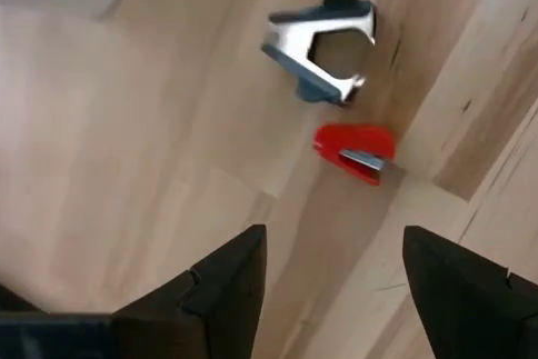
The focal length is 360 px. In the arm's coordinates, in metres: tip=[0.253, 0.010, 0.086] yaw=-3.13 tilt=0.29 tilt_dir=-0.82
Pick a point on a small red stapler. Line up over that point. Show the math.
Small red stapler: at (357, 146)
Spot straight below the gripper: (353, 198)
Error right in the picture ≈ 0.002 m
Error up in the picture ≈ 0.028 m
Picture right, in the arm's axes = (cos(yaw), sin(yaw)) = (cos(-3.13), sin(-3.13)) = (-1.000, -0.012)
Picture up, in the arm's axes = (-sin(yaw), cos(yaw)) = (0.012, -1.000)
Move = error right × picture right + error up × picture up = 0.002 × (-1.000, -0.012) + 0.028 × (0.012, -1.000) = (-0.002, -0.028) m
New position = tip + move = (0.253, 0.010) + (-0.002, -0.028) = (0.251, -0.018) m
Length of the move = √((-0.002)² + (-0.028)²) = 0.028 m
Lined up before moving (within 0.02 m)? 0.028 ≥ 0.02, so no
